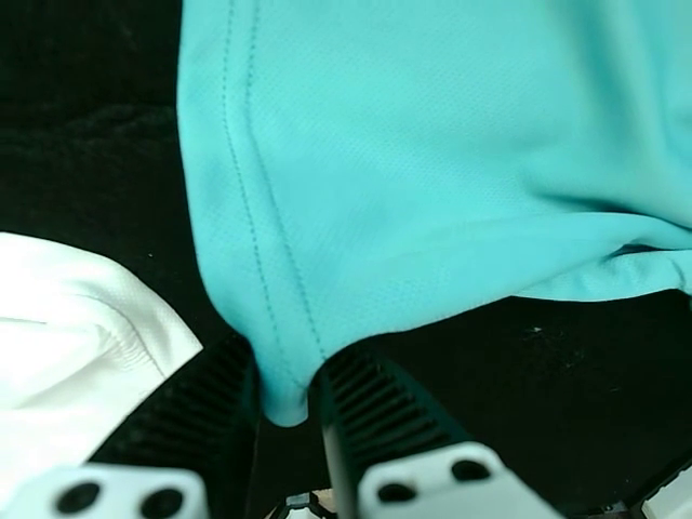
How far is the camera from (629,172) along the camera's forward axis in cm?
16.5

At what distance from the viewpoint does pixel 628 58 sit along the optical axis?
0.489 feet

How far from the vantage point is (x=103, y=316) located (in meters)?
0.16

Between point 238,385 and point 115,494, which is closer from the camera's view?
point 115,494

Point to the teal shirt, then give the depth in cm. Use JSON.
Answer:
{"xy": [433, 163], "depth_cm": 15.3}

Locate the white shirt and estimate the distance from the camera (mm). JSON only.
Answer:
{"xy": [77, 336], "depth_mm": 162}

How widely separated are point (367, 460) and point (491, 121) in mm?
112

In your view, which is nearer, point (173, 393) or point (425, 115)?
point (173, 393)

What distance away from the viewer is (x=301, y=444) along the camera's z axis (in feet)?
0.79

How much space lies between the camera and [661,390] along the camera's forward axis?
0.785 ft

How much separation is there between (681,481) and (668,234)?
17.6 cm

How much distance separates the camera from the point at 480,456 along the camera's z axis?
0.08 metres

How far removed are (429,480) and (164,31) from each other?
0.457 feet

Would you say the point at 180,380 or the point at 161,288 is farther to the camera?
the point at 161,288

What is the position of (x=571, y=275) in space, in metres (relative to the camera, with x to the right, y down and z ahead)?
(0.083, 0.006, 0.181)

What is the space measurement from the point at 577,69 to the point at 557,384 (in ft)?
0.47

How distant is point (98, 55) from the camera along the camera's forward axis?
0.15 m

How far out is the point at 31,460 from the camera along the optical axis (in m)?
0.19

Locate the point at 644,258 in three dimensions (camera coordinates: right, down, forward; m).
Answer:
(0.110, 0.000, 0.181)
